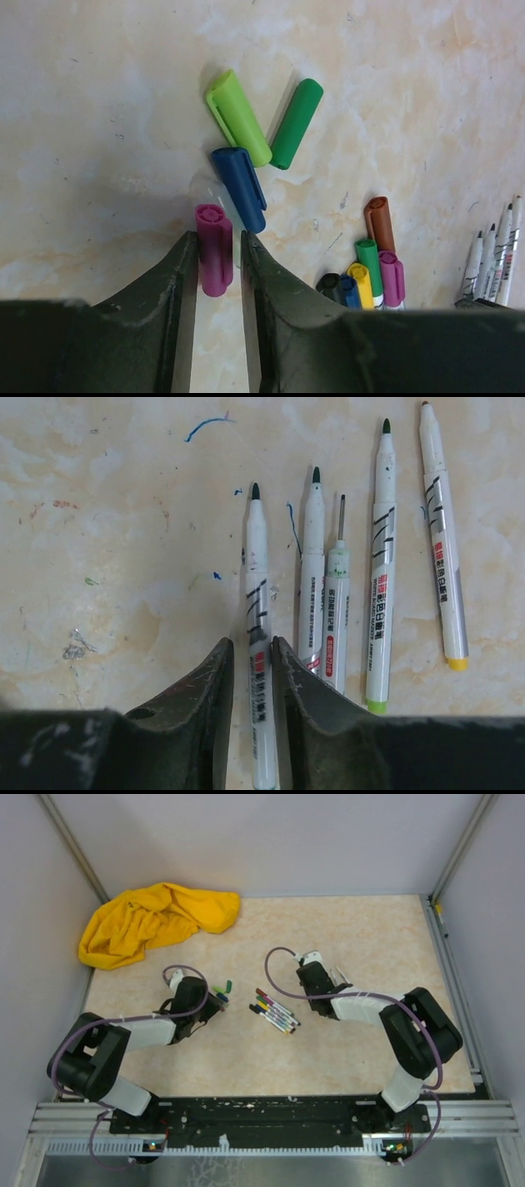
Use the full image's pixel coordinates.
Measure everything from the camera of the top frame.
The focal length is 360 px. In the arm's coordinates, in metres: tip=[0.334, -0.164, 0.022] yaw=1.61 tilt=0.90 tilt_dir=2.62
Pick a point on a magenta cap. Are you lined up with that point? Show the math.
Magenta cap: pixel (213, 261)
Where the gripper would land if it went straight down: (218, 240)
Error right in the picture ≈ -0.004 m
Error up in the picture ≈ -0.007 m
Picture right, in the arm's axes = (cos(yaw), sin(yaw)) = (cos(1.61), sin(1.61)) = (-0.039, 0.999)
Picture up, in the arm's axes = (-sin(yaw), cos(yaw)) = (-0.999, -0.039)
Move = error right × picture right + error up × picture up = -0.004 × (-0.039, 0.999) + (-0.007) × (-0.999, -0.039) = (0.007, -0.004) m
Target = tip + move = (0.334, -0.164) + (0.007, -0.004) = (0.341, -0.168) m
Distance to move = √(0.007² + (-0.004)²) = 0.008 m
Lined up (within 0.02 m)? 0.008 < 0.02, so yes
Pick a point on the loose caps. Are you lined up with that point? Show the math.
Loose caps: pixel (238, 118)
Where the gripper would land if it went straight down: (218, 240)
Error right in the picture ≈ 0.008 m
Error up in the picture ≈ 0.049 m
Picture right, in the arm's axes = (cos(yaw), sin(yaw)) = (cos(1.61), sin(1.61)) = (-0.039, 0.999)
Picture up, in the arm's axes = (-sin(yaw), cos(yaw)) = (-0.999, -0.039)
Move = error right × picture right + error up × picture up = 0.008 × (-0.039, 0.999) + 0.049 × (-0.999, -0.039) = (-0.049, 0.006) m
Target = tip + move = (0.334, -0.164) + (-0.049, 0.006) = (0.285, -0.158) m
Distance to move = √((-0.049)² + 0.006²) = 0.049 m
Lined up (within 0.02 m)? 0.049 ≥ 0.02, so no
